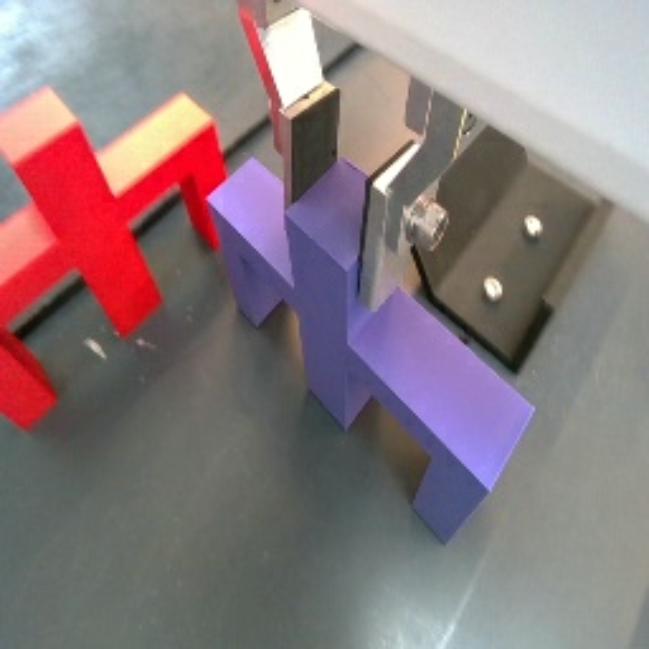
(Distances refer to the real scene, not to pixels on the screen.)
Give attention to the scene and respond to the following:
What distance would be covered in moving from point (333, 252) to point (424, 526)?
0.372 ft

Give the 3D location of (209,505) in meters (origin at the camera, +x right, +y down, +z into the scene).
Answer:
(-0.054, 0.067, 0.199)

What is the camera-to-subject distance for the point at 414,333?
0.551 feet

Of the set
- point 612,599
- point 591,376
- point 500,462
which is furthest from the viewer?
point 591,376

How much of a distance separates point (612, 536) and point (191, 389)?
0.721ft

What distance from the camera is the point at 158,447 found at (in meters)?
0.214

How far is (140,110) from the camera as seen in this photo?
0.898 feet

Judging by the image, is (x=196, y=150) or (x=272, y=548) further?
(x=196, y=150)

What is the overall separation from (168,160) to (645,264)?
0.959 feet

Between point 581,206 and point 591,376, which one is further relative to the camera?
point 581,206

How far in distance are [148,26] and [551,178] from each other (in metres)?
0.292

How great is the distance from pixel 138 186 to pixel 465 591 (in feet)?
0.715

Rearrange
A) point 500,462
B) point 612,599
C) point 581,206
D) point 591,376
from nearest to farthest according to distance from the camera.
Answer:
1. point 500,462
2. point 612,599
3. point 591,376
4. point 581,206

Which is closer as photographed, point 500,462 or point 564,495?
point 500,462

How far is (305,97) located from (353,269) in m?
0.049

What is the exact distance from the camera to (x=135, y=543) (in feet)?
0.633

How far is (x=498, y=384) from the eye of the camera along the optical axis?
0.156 meters

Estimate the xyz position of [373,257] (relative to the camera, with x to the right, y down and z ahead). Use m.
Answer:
(0.019, -0.017, 0.132)

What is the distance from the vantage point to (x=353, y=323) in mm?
161

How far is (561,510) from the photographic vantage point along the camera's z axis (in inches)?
7.47

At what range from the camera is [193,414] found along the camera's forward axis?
0.725 ft

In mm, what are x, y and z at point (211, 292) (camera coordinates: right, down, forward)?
(-68, -17, 256)

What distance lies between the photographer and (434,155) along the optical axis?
0.109 m
